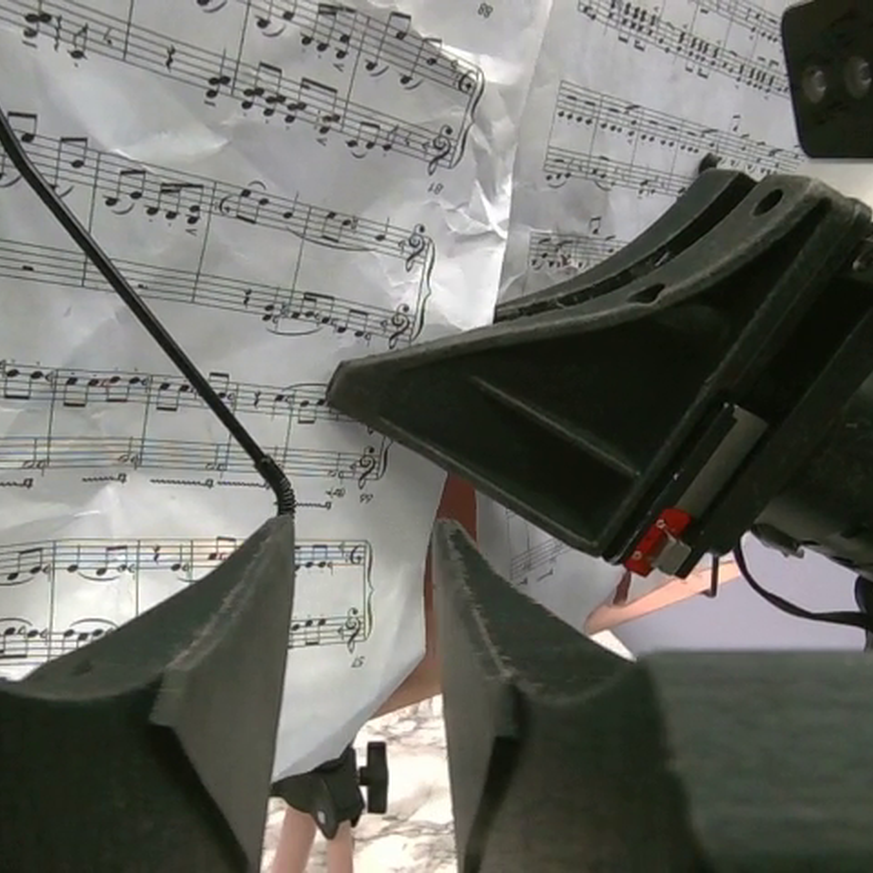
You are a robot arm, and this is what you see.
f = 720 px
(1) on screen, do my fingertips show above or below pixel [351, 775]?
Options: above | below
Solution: above
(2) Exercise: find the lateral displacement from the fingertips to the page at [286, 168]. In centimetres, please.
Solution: Left: 1.9 centimetres
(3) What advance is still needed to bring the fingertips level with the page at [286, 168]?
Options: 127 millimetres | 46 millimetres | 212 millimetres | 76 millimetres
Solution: 76 millimetres
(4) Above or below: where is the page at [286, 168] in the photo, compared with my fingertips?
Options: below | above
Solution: above
